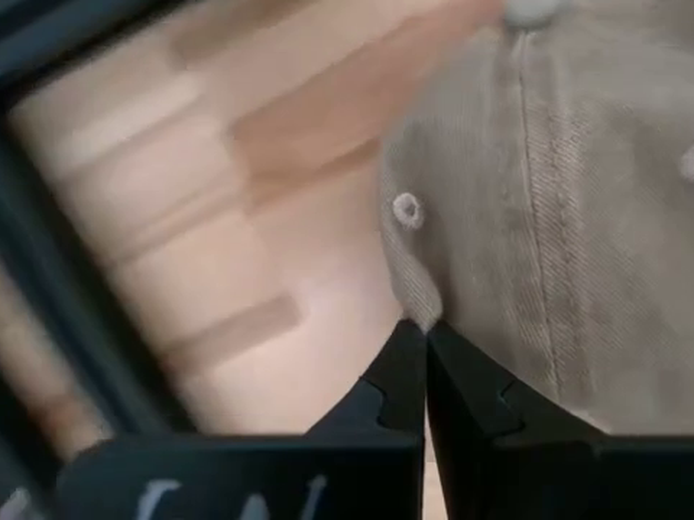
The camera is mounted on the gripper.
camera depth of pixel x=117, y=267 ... 174 mm
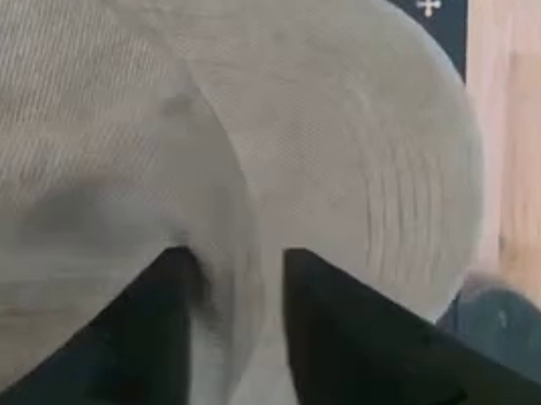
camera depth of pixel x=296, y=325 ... 98 mm
